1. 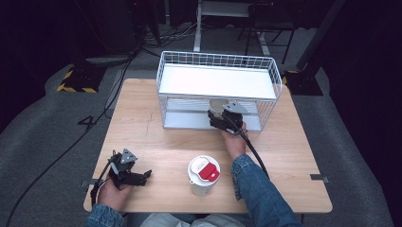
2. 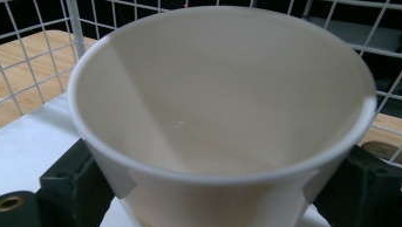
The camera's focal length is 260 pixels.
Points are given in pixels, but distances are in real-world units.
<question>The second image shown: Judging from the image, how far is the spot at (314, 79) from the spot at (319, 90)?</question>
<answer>0.004 m</answer>
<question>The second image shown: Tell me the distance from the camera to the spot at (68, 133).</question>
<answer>0.221 m</answer>
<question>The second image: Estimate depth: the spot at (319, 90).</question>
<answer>0.075 m</answer>
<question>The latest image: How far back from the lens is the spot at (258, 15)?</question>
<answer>0.077 m</answer>
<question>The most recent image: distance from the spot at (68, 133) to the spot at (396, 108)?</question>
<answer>2.031 m</answer>
